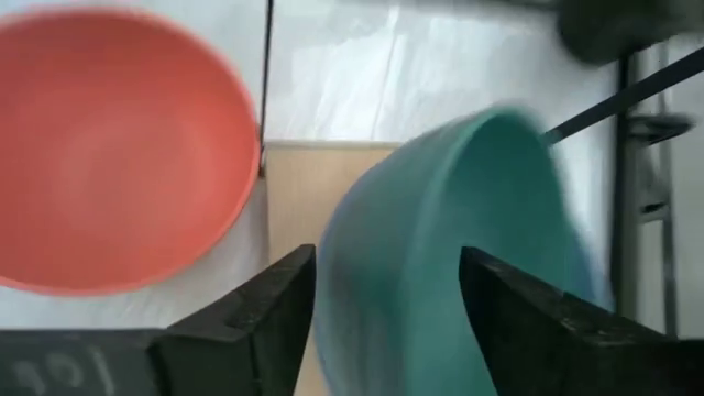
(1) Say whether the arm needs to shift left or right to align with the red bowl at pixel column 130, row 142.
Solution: left
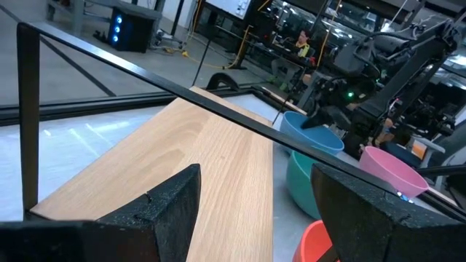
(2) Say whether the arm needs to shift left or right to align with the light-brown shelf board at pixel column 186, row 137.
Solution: left
